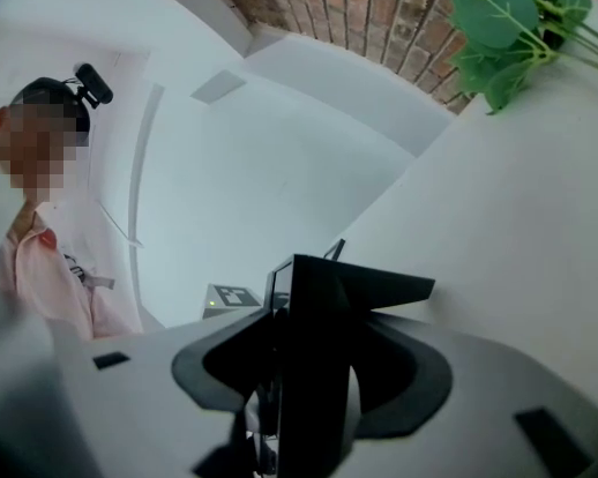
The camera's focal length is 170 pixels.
The depth of the surface at (256, 105) is 25 inches.
The nearer to the camera, of the telephone @ (321, 357) and the surface at (169, 231), is the telephone @ (321, 357).
Between the surface at (173, 189) and the surface at (409, 73), the lens is nearest to the surface at (409, 73).
As far as I can tell, the surface at (270, 80) is 19 inches from the camera.
The surface at (158, 314) is at a depth of 63 inches.
Measured from the camera, the surface at (406, 195) is 10 inches away.
Between the telephone @ (321, 357) and the surface at (158, 314), the distance is 91 inches.
